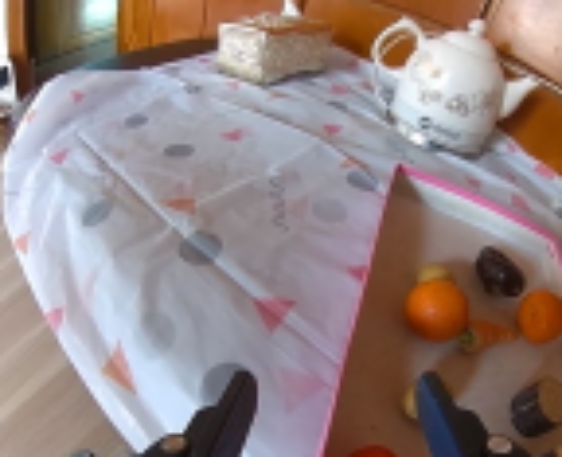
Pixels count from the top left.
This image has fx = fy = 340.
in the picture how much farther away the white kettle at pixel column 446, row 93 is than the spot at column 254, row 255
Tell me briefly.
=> 5.1 inches more distance.
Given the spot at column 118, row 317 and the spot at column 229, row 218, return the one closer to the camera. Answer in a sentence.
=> I'd say the spot at column 118, row 317.
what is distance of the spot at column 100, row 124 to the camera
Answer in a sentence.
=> Its depth is about 14.1 inches.
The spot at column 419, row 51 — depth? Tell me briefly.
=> 14.7 inches from the camera.
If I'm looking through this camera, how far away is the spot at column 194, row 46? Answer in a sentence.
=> It's roughly 25.8 inches from the lens.
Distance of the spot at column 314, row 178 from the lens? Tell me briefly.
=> Depth: 12.1 inches.
